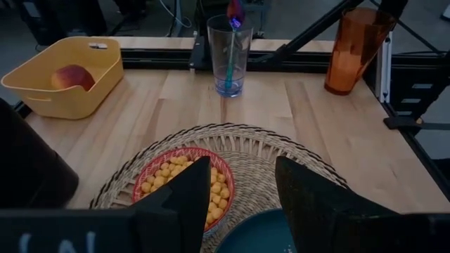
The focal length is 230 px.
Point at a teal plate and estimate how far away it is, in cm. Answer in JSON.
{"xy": [260, 235], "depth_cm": 26.4}
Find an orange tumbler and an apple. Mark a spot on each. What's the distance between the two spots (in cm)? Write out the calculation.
Orange tumbler: pixel (366, 24), depth: about 42.8 cm
Apple: pixel (72, 74), depth: about 42.4 cm
Offset across the image: about 56.4 cm
Depth offset = 42.8 - 42.4 = 0.4 cm
Distance = sqrt(offset across the image^2 + depth offset^2) = sqrt(56.4^2 + 0.4^2) = 56.4 cm
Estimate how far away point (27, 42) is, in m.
2.445
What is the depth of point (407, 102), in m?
0.596
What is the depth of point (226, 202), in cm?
25.8
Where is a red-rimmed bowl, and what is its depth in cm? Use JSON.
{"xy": [191, 152], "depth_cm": 30.8}
